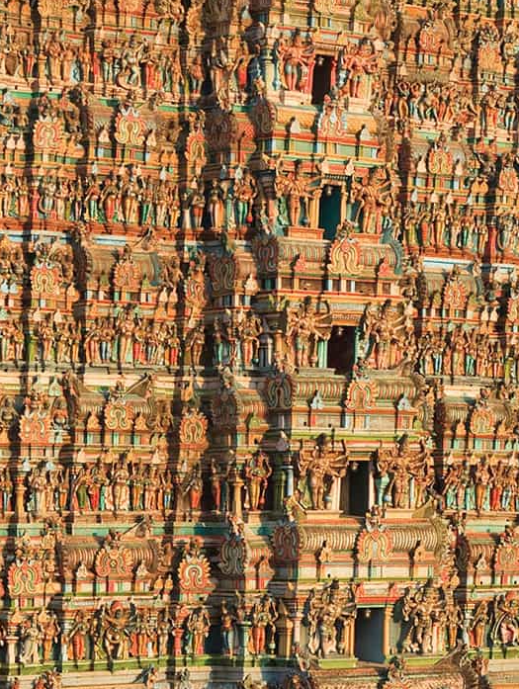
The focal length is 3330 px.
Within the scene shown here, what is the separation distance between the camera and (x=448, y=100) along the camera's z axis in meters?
69.5

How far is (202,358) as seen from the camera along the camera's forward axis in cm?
6432

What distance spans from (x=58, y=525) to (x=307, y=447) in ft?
17.2

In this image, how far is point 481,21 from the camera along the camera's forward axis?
70773 millimetres

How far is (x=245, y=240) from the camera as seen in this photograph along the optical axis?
64.4 m

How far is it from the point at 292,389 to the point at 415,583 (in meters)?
4.45

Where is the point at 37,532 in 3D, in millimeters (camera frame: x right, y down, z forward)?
(-4032, 3404, 60425)

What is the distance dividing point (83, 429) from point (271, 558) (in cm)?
458

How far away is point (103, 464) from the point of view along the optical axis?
203 ft

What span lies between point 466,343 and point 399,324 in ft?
14.6

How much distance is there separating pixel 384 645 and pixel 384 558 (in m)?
1.69

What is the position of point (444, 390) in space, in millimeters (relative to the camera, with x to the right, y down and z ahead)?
(3796, 953, 68512)

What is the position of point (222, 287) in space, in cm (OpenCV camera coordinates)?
(-70, -110, 6392)

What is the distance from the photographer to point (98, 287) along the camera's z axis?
62334 mm

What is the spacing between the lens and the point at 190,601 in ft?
206

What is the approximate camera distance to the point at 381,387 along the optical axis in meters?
64.2

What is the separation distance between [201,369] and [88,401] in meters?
3.34

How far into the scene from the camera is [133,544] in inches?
2439
